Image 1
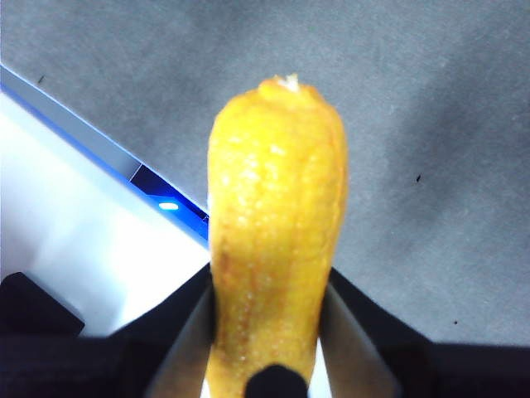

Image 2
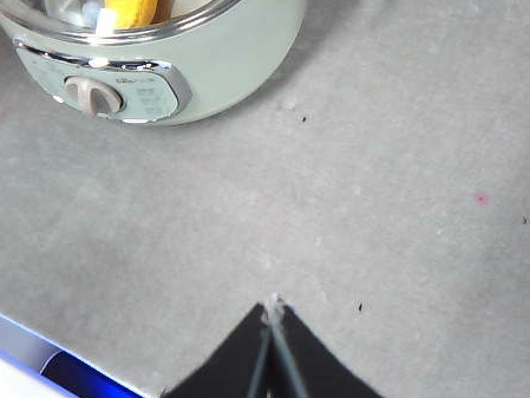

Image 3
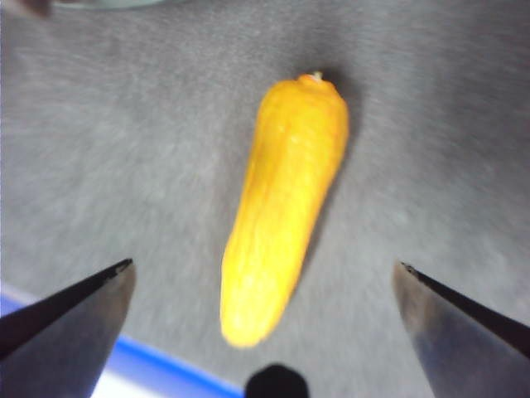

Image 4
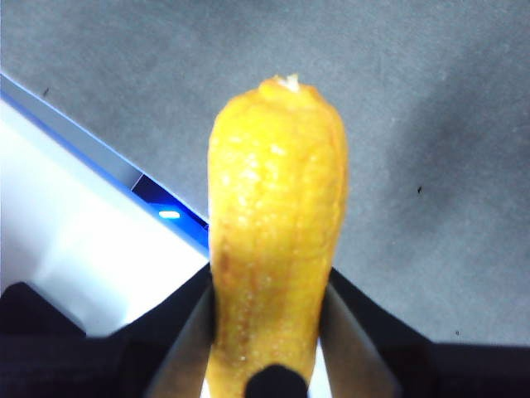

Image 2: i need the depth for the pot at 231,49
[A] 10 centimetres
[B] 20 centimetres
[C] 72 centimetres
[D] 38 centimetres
[D]
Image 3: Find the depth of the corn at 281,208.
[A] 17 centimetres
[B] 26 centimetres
[A]
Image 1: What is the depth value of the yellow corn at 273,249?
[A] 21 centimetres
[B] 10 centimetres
[B]
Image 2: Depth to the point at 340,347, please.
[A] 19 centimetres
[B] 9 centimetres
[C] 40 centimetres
[C]
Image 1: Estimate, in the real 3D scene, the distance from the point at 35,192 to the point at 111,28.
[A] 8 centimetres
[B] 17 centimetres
[B]
